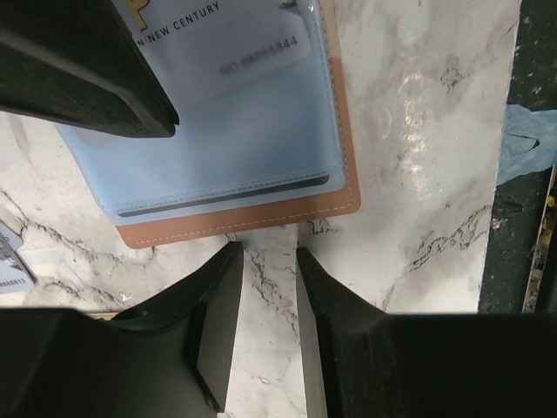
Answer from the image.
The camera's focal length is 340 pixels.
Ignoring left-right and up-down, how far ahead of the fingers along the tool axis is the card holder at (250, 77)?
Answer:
2.0 centimetres
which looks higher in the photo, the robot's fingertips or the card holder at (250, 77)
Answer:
the card holder at (250, 77)
